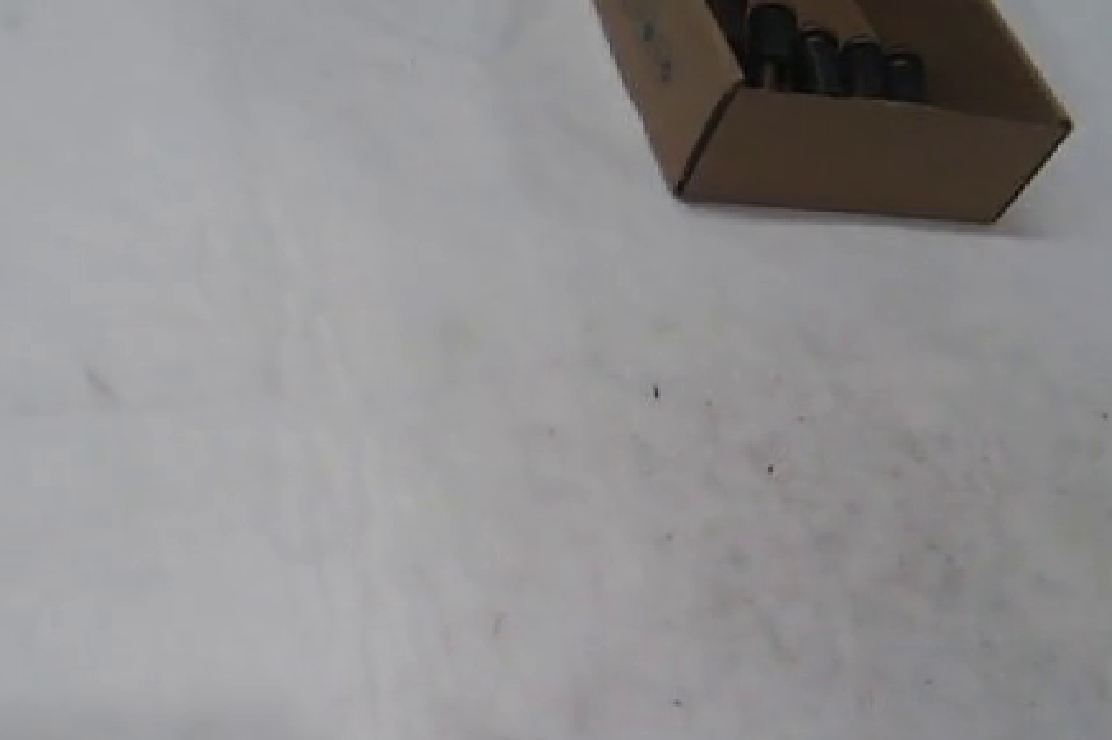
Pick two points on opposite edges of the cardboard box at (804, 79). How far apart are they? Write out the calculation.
True size ≈ 16.0 cm
Edge pixels: (623, 79), (1041, 79)
Size in pixels = 1041 - 623 = 418 px
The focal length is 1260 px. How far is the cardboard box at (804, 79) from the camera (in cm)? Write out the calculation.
Depth = focal length · true size / size in pixels = 1260 · 16.0 / 418 = 48.2 cm
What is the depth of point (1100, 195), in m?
0.520
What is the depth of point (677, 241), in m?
0.422
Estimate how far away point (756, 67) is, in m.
0.490
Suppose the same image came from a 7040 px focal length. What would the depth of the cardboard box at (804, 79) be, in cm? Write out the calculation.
Depth = focal length · true size / size in pixels = 7040 · 16.0 / 418 = 269.5 cm
